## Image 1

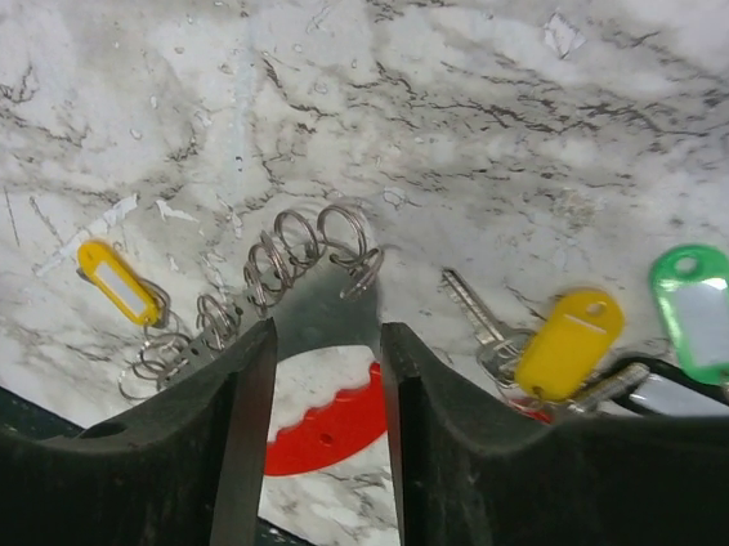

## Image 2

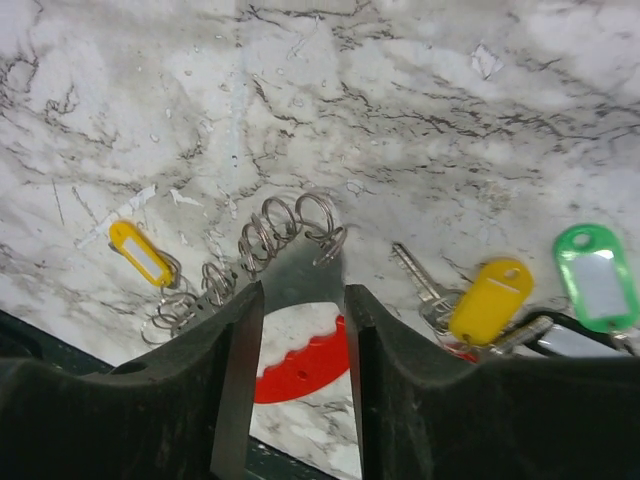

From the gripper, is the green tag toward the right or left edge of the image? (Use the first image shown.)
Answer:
right
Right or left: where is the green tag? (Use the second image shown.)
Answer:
right
